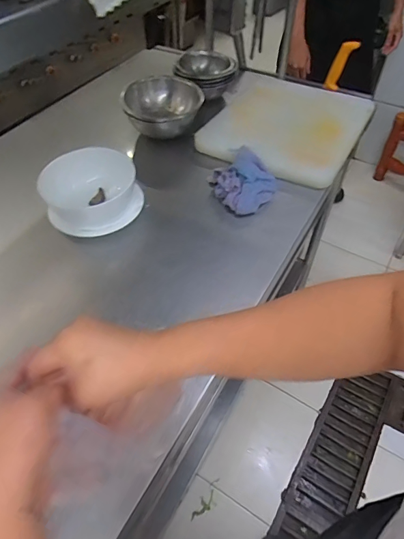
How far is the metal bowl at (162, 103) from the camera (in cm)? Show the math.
Opposite edges: (120, 100), (204, 100)
Real size ≈ 20.6 cm
Size in pixels = 204 − 120 = 84 px
Focal length ≈ 380 px
Distance = focal length × real size / size in pixels = 380 × 20.6 / 84 = 93.2 cm
